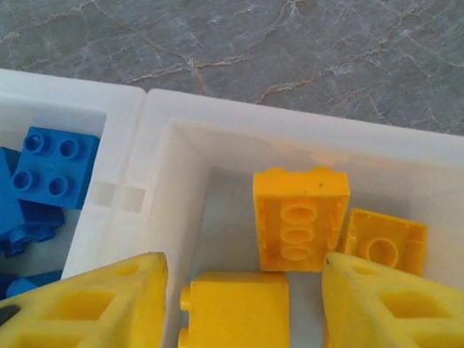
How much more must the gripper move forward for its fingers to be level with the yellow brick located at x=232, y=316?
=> 2.1 cm.
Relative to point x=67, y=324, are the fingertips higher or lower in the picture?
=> Higher.
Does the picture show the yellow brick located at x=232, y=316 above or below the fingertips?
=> Below.
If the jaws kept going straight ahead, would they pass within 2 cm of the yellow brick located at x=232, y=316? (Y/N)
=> N.
